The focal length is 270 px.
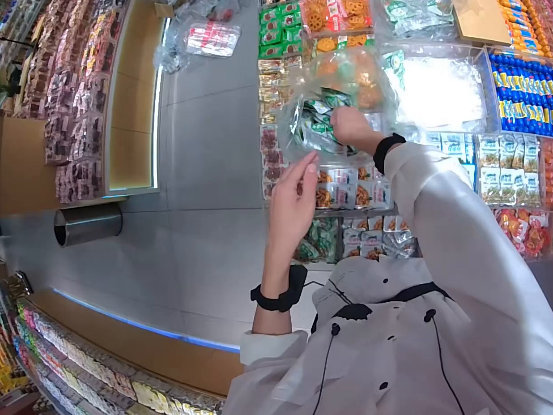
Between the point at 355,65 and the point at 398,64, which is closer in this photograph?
the point at 398,64

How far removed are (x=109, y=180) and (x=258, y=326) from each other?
1.506m

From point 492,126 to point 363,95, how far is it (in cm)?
35.2

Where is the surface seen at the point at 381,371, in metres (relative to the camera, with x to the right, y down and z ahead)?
(0.111, 0.180, 0.245)

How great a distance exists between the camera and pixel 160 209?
79.47 inches

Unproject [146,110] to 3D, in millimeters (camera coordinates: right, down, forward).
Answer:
(-987, -720, 1795)

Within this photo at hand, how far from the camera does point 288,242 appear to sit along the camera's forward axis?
0.393m

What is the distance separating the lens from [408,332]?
1.052 ft

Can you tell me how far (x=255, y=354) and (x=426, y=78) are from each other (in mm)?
727

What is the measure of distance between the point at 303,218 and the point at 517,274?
0.284m

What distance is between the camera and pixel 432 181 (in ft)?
0.935

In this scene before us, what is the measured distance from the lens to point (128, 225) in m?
2.170

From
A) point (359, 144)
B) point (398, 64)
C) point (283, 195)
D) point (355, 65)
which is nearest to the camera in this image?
point (283, 195)

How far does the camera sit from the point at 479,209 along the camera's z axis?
22.7 centimetres

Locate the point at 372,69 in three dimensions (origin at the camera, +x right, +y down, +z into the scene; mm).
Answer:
(248, -377, 639)

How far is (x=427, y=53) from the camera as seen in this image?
1.756ft

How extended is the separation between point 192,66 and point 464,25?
1.826 metres

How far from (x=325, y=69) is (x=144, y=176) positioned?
154.5 centimetres

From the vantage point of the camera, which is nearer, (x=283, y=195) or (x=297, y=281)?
(x=283, y=195)

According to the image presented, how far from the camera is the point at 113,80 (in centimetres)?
141.5

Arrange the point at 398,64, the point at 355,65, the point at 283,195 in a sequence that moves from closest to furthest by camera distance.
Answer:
1. the point at 283,195
2. the point at 398,64
3. the point at 355,65

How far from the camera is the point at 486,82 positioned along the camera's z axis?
474mm
